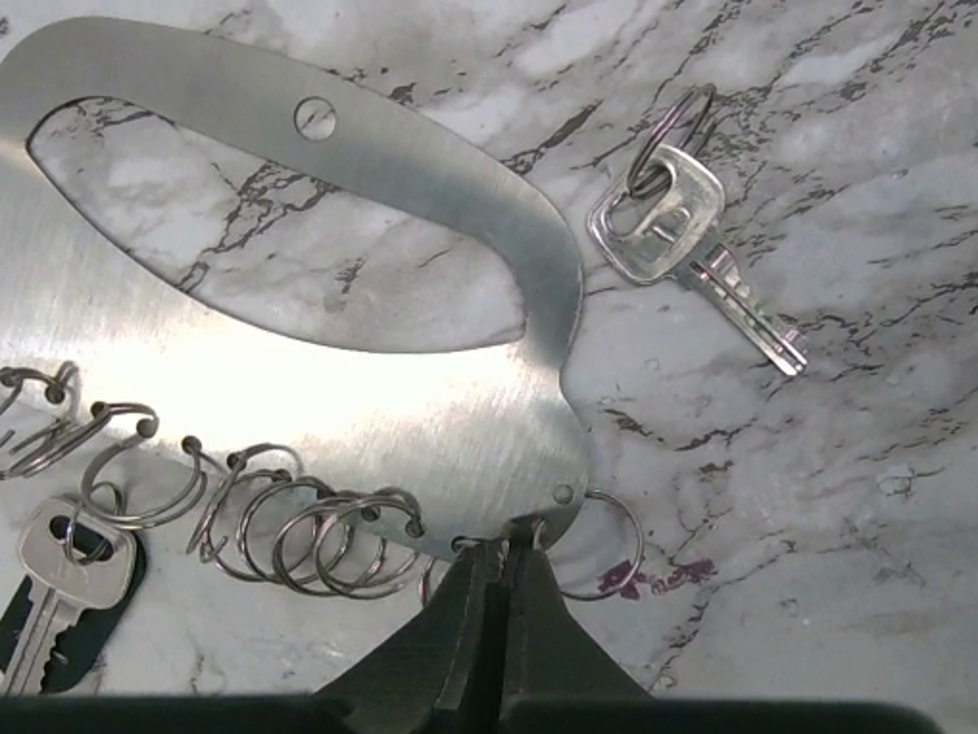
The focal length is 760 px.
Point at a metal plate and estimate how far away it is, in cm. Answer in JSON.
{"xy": [477, 431], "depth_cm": 15.8}
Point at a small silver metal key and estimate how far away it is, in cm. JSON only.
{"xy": [66, 587], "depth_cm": 16.8}
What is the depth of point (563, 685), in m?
0.080
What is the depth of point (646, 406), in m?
0.157
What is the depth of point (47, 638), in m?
0.171
